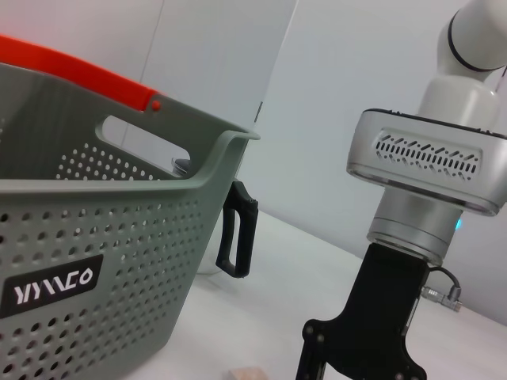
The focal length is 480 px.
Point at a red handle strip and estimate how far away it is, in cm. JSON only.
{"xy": [72, 66], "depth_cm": 46.4}
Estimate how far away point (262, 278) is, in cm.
63.4
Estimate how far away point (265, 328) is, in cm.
50.3
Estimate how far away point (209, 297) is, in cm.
52.7
